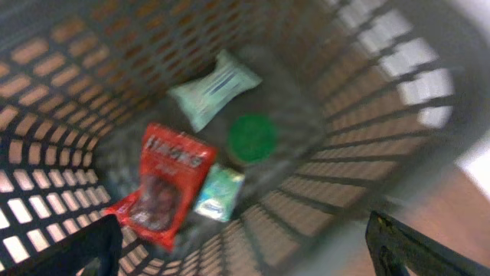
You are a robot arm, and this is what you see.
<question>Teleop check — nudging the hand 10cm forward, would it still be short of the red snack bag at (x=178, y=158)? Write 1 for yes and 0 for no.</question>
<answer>1</answer>
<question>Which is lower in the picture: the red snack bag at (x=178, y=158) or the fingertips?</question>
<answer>The fingertips.</answer>
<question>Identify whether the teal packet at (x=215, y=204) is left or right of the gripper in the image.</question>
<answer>Left.</answer>
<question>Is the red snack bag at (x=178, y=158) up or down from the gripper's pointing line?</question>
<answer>Down.</answer>
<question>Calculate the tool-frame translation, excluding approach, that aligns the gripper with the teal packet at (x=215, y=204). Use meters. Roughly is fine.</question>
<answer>Left by 0.05m, down by 0.18m.</answer>
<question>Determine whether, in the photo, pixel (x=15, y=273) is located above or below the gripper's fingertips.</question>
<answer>Below.</answer>
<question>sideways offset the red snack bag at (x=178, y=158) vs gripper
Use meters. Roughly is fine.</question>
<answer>Left by 0.10m.</answer>
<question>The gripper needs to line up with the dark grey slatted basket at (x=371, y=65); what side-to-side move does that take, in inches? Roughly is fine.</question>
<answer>Right by 6in.</answer>
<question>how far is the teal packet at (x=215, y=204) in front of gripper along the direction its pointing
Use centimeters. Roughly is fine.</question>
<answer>22cm.</answer>
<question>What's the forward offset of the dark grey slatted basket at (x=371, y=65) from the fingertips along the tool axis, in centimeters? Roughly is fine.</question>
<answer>22cm.</answer>
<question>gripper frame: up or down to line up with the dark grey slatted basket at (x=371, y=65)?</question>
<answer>Up.</answer>
